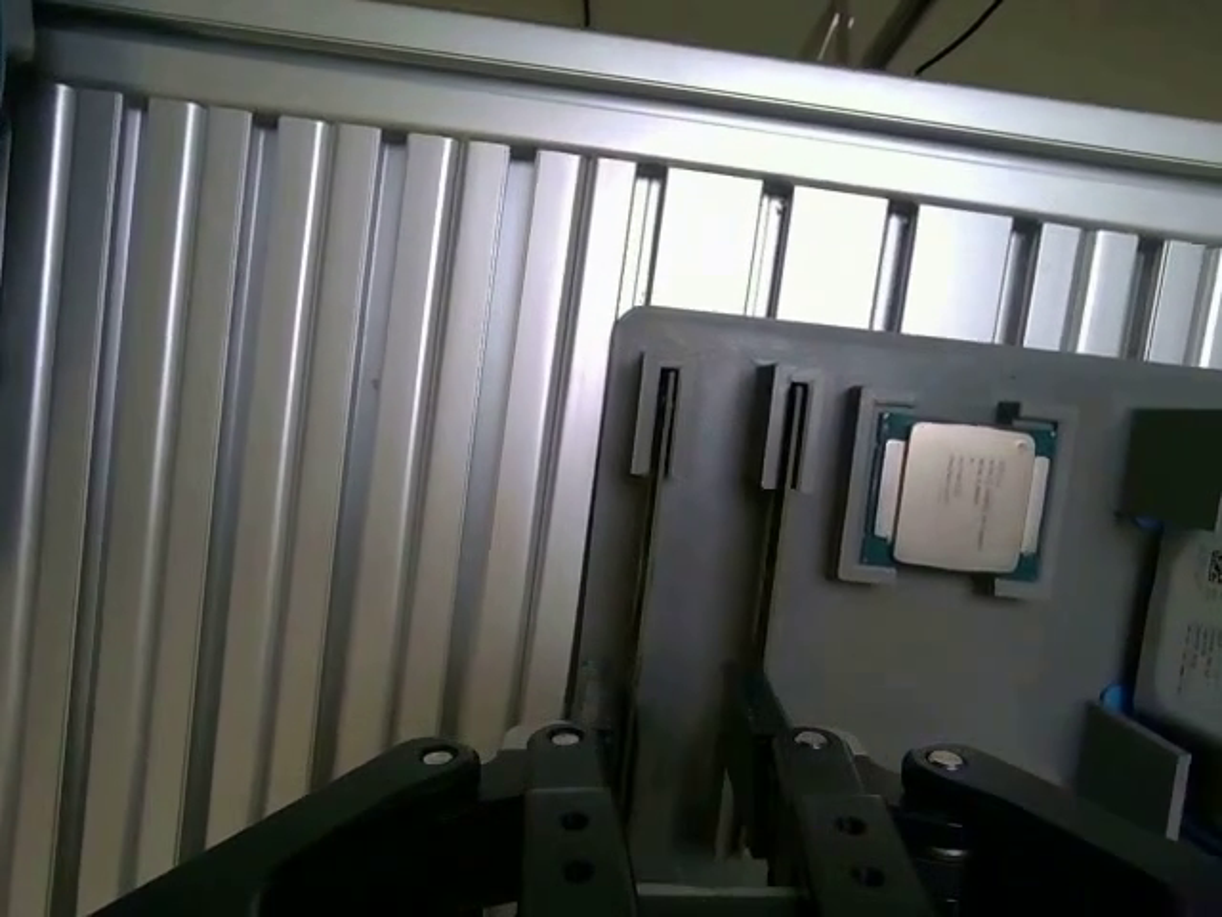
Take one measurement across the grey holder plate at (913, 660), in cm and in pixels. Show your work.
Physical span ≈ 17.3 cm
Opposite edges: (584, 586), (1128, 647)
Span in pixels = √((1128 − 584)² + (647 − 586)²) = 547 px
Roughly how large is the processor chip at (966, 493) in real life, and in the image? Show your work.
Physical span ≈ 4.2 cm
Opposite edges: (957, 570), (975, 426)
Span in pixels = √((975 − 957)² + (570 − 426)²) = 145 px
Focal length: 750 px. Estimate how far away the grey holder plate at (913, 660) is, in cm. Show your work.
Distance from the camera = focal length × physical span / span in pixels = 750 × 17.3 / 547 = 23.7 cm
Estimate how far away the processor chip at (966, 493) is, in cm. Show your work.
Distance from the camera = focal length × physical span / span in pixels = 750 × 4.2 / 145 = 21.7 cm
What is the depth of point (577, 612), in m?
0.24
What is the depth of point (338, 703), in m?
0.24
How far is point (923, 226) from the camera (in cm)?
23.5
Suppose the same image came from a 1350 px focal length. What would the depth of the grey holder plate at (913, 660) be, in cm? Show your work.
Distance from the camera = focal length × physical span / span in pixels = 1350 × 17.3 / 547 = 42.7 cm
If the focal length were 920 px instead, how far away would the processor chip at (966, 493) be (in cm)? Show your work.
Distance from the camera = focal length × physical span / span in pixels = 920 × 4.2 / 145 = 26.6 cm
